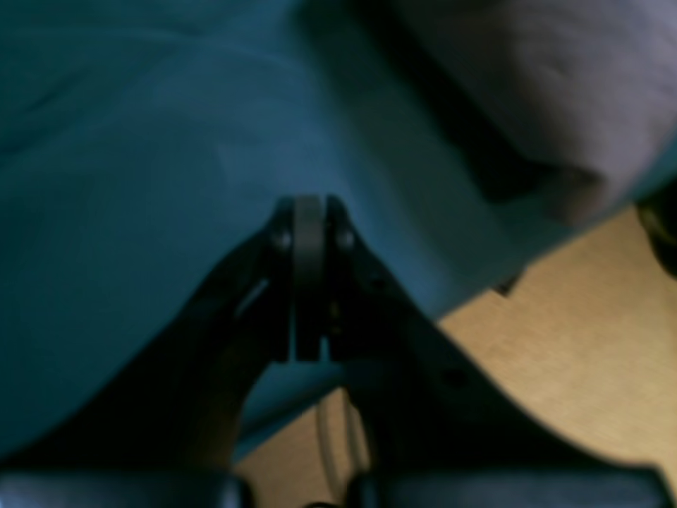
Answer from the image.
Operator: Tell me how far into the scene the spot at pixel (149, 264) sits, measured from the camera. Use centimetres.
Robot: 18.0 centimetres
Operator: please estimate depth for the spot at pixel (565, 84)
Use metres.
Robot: 0.166 metres
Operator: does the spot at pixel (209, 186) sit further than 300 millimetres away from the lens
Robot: no
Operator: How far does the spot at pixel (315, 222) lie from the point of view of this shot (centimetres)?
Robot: 10.1 centimetres
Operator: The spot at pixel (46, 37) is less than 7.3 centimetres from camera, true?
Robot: no
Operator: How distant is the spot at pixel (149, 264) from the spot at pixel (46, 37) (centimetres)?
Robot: 11.8 centimetres
